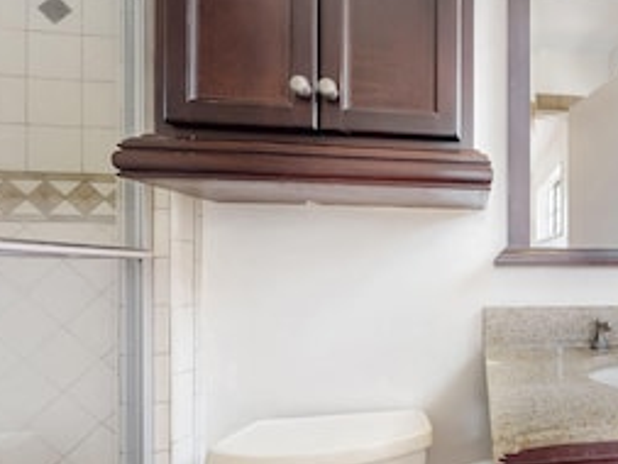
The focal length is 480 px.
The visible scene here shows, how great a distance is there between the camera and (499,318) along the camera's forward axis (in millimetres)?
1103

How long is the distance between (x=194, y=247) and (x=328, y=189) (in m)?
0.41

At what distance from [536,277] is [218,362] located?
82cm

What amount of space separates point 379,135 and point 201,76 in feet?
1.11

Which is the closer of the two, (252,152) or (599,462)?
(599,462)

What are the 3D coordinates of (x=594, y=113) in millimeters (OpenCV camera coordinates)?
(756, -302, 1138)

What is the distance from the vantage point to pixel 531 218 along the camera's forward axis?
1131 mm

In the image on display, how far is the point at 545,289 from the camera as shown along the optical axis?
1.12m

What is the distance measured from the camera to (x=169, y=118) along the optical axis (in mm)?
971

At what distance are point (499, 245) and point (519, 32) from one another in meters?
0.53

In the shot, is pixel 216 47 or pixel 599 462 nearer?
pixel 599 462

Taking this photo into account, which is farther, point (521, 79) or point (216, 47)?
point (521, 79)

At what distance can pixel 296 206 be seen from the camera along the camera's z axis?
3.99 ft

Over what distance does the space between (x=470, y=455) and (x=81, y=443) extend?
939 millimetres

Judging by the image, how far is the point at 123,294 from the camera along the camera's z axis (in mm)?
1255

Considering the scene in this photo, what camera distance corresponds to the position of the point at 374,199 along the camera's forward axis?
1.08 m

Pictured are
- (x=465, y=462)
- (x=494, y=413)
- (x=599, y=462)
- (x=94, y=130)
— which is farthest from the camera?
(x=94, y=130)

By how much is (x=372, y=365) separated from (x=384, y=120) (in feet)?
1.94

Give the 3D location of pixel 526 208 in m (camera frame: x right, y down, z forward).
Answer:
(0.57, -0.05, 1.13)

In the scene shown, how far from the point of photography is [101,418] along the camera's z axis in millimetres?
1255

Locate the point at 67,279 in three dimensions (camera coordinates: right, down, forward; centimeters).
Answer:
(-52, 13, 129)

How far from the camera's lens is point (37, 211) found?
130 centimetres

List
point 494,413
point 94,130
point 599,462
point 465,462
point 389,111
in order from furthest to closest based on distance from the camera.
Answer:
point 94,130
point 465,462
point 389,111
point 494,413
point 599,462
